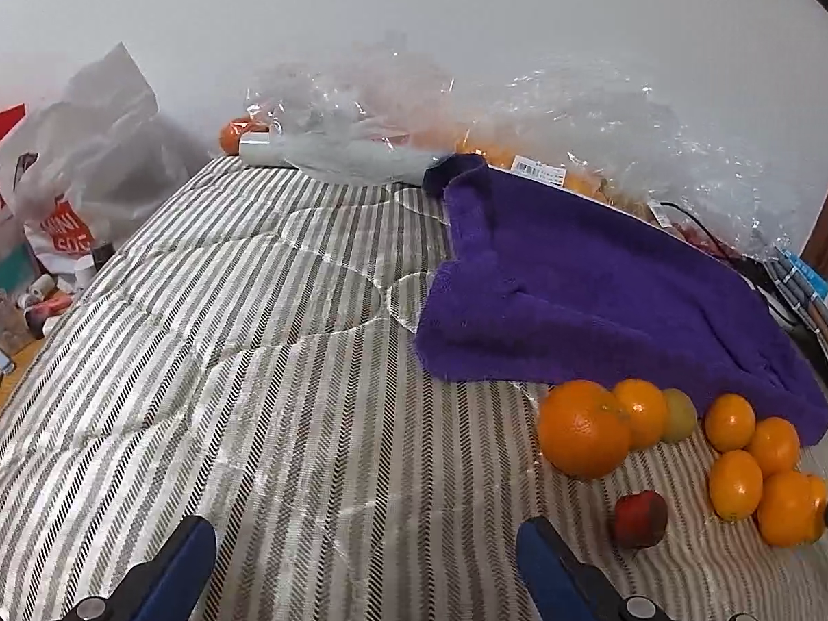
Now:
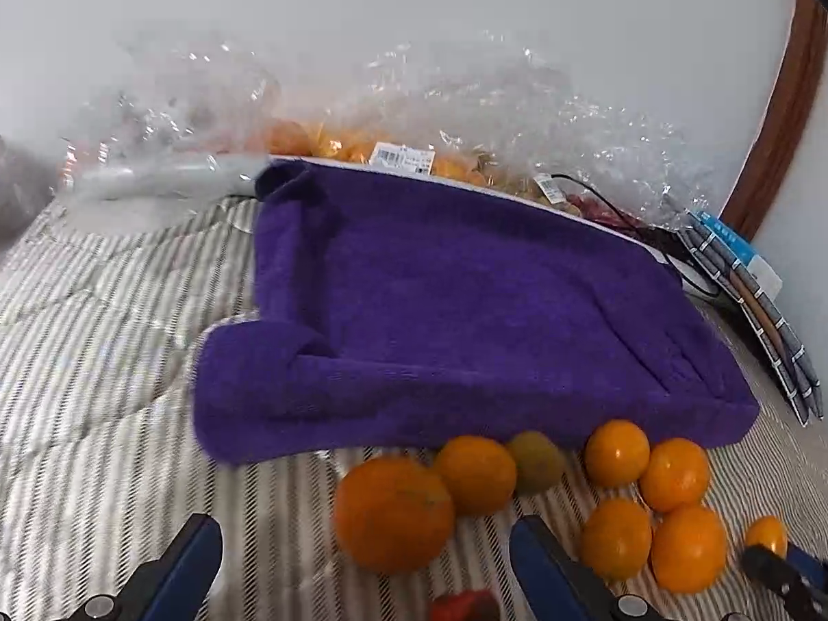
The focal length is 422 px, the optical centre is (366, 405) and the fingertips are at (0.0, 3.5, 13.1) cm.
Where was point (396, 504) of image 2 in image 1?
[595, 415]
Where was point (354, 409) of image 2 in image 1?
[550, 345]
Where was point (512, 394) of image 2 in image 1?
[662, 355]
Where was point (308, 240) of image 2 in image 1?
[488, 220]
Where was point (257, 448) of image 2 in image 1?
[467, 368]
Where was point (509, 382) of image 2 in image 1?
[659, 346]
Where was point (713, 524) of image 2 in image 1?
[806, 483]
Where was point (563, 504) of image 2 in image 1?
[692, 456]
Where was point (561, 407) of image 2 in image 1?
[691, 377]
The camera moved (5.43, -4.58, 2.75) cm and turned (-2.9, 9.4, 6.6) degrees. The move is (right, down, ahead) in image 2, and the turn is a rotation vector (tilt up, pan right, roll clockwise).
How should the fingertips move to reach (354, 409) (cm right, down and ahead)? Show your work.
In image 1: (550, 345)
Lens distortion: too large to triangulate
Depth by eye ~ 15.7 cm
Right of the camera = (x - centre x) * depth / focal length = (354 - 366) * 15.7 / 422 = -0.4 cm
Down from the camera = (y - centre y) * depth / focal length = (409 - 405) * 15.7 / 422 = 0.1 cm
Offset = (right, down, depth) - fingertips = (-0.4, 0.1, 15.7) - (0.0, 3.5, 13.1) = (-0.4, -3.4, 2.6) cm
Between the fingers? no
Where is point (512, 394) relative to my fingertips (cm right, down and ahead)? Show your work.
In image 1: (662, 355)
Lens distortion: too large to triangulate
Depth by eye ~ 16.2 cm
Right of the camera ~ 5.9 cm
Down from the camera ~ -0.5 cm
Offset = (right, down, depth) - fingertips = (5.9, -0.5, 16.2) - (0.0, 3.5, 13.1) = (5.9, -4.0, 3.1) cm
Between the fingers? no
